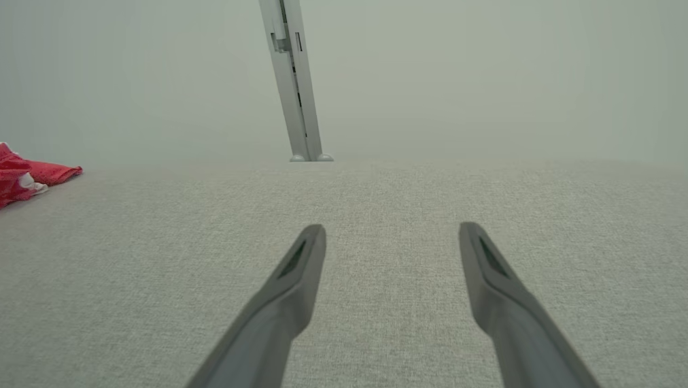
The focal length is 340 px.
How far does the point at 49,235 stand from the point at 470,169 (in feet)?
1.52

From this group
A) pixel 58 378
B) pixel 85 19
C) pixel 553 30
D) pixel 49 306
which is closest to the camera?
pixel 58 378

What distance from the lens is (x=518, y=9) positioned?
61.2 cm

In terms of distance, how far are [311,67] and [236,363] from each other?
72.8cm

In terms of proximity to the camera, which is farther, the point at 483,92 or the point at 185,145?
the point at 185,145

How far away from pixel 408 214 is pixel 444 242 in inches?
2.02

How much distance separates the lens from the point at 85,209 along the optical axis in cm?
40.4

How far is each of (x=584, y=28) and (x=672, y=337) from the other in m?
0.65

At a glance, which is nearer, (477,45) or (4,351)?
(4,351)

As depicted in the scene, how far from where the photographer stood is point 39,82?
2.755 feet

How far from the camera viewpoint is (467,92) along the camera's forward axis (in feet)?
2.30

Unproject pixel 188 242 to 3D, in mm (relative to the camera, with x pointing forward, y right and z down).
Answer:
(318, -139, 45)

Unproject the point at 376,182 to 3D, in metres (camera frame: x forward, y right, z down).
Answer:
(0.389, 0.038, -0.012)

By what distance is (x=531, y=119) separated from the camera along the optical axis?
0.70 m

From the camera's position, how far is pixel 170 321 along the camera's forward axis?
0.24 metres

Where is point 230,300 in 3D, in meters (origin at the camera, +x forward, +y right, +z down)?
(0.250, -0.082, 0.077)

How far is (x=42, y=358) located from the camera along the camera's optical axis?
9.07 inches

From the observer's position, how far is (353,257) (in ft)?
0.90

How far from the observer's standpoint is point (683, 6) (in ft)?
1.83

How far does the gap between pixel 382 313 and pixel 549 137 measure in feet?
2.27

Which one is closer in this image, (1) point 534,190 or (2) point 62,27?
(1) point 534,190

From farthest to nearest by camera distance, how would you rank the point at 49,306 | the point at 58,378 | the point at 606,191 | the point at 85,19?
the point at 85,19 > the point at 606,191 > the point at 49,306 > the point at 58,378

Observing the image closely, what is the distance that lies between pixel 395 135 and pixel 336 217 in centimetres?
49.1
